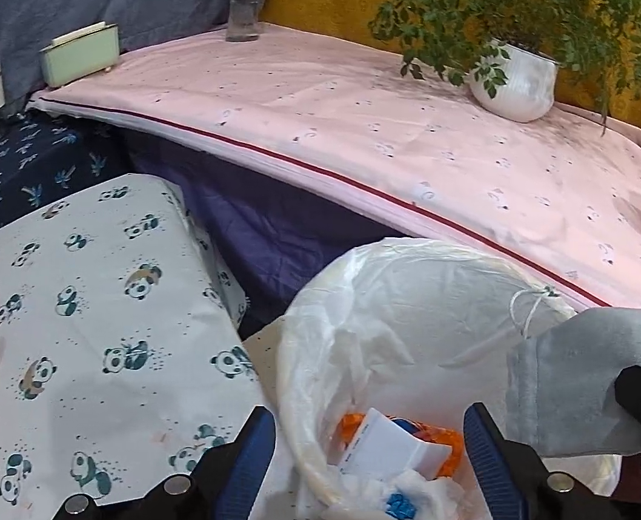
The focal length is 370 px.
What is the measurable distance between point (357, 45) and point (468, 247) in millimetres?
875

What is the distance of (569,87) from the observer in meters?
0.67

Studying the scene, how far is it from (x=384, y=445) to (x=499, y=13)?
0.73 metres

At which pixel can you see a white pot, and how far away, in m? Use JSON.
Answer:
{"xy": [515, 80], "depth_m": 0.518}

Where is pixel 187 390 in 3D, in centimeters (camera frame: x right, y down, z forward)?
(-8.5, 7.8, 21.1)

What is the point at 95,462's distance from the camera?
0.17 m

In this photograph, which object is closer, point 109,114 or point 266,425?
point 266,425

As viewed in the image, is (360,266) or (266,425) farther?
(360,266)

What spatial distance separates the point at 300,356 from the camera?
0.21m

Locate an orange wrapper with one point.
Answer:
(457, 442)

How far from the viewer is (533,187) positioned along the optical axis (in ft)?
1.27

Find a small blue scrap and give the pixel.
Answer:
(403, 506)

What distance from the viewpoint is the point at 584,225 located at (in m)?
0.34

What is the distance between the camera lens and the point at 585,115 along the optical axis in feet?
2.23

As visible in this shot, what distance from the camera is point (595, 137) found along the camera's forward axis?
2.031 ft

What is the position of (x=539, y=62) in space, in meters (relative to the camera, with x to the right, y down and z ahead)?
(0.351, -0.354, 0.490)

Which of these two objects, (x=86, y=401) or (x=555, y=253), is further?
(x=555, y=253)

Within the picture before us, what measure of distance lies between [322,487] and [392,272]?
19.7cm

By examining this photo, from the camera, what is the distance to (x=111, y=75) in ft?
2.27

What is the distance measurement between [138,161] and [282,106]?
0.45m
